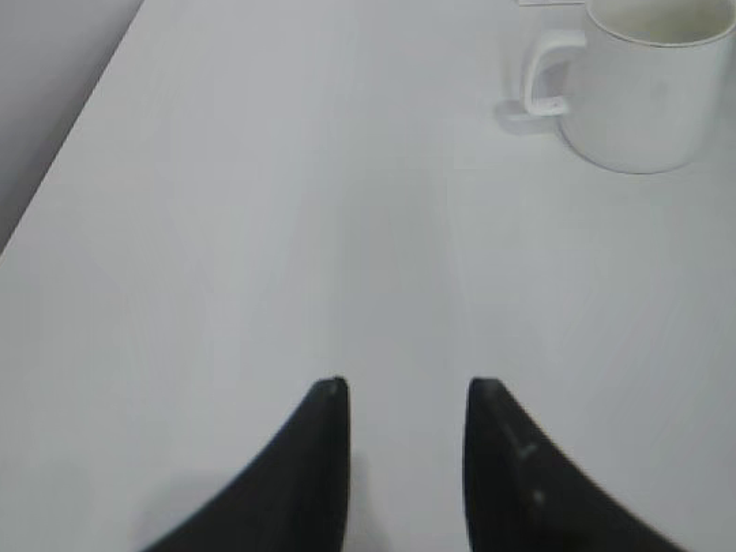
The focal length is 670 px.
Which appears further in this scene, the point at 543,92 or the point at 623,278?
the point at 543,92

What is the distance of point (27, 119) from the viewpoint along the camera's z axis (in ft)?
1.58

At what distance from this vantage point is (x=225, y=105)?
0.47m

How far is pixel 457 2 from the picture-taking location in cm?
54.4

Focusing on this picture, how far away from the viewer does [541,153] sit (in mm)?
415

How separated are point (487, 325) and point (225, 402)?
0.434 feet

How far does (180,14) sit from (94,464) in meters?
0.40

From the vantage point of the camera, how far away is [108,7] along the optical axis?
0.55 m

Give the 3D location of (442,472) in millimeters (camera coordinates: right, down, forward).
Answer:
(32, 84, 290)

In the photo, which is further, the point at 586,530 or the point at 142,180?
the point at 142,180

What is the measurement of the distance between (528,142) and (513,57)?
99 millimetres

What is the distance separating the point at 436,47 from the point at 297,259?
0.23 meters

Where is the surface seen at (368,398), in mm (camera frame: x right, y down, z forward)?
(0, 57, 315)

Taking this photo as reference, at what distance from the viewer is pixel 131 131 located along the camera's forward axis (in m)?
0.46

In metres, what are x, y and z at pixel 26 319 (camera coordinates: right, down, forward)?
(-0.180, 0.023, 0.364)

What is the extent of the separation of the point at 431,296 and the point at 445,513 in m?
0.11

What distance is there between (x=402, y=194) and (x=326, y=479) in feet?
1.04

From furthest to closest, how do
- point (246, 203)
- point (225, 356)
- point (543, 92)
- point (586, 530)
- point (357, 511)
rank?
point (543, 92) > point (246, 203) > point (225, 356) > point (357, 511) > point (586, 530)

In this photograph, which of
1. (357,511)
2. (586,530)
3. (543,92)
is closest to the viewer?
(586,530)

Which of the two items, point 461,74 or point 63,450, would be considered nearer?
point 63,450

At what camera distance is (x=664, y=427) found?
0.962 ft

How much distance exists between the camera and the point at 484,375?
0.32 m

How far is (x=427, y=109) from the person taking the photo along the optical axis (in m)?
0.45
